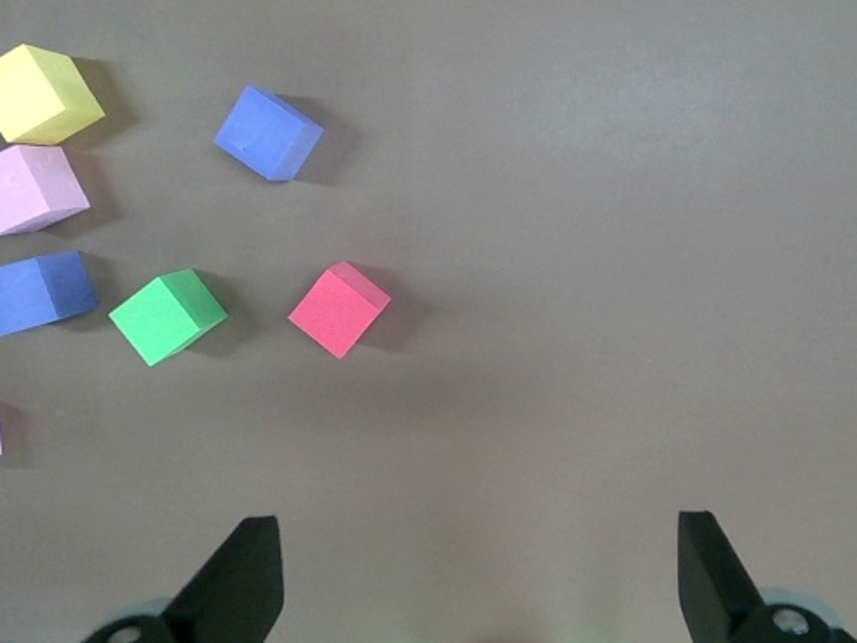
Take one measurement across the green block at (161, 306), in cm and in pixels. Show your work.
Physical span ≈ 6.4 cm
Edge pixels: (147, 287), (189, 344)
Apparent span = sqrt((189 - 147)^2 + (344 - 287)^2) = 71 px
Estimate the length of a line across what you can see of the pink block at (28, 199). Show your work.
Physical span ≈ 7.1 cm
Edge pixels: (6, 150), (40, 227)
Apparent span = sqrt((40 - 6)^2 + (227 - 150)^2) = 84 px
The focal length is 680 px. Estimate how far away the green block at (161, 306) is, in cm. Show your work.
Depth = focal length * physical span / apparent span = 680 * 6.4 / 71 = 61.3 cm
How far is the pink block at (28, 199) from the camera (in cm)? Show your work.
Depth = focal length * physical span / apparent span = 680 * 7.1 / 84 = 57.5 cm
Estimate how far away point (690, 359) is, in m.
0.68
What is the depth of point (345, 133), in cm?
64.2
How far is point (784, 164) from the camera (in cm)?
64.8
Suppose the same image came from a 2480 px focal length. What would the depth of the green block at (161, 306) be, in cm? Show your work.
Depth = focal length * physical span / apparent span = 2480 * 6.4 / 71 = 223.5 cm
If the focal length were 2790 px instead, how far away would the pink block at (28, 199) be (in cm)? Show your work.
Depth = focal length * physical span / apparent span = 2790 * 7.1 / 84 = 235.8 cm
